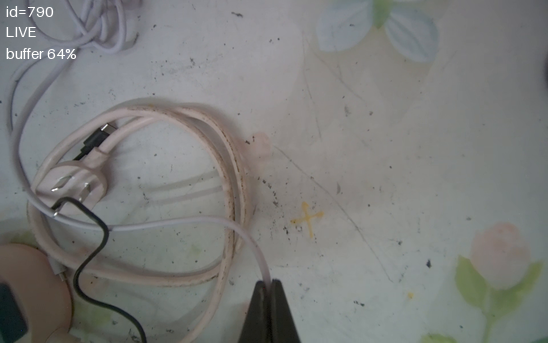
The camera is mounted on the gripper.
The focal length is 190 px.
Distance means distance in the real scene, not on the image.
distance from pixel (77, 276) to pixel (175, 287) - 78 mm
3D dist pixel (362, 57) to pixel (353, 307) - 178 mm
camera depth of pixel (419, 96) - 139 mm
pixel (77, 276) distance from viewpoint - 154 mm
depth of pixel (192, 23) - 148 mm
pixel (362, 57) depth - 140 mm
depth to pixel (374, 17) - 138 mm
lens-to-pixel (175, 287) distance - 157 mm
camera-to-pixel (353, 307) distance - 152 mm
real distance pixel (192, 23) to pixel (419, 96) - 178 mm
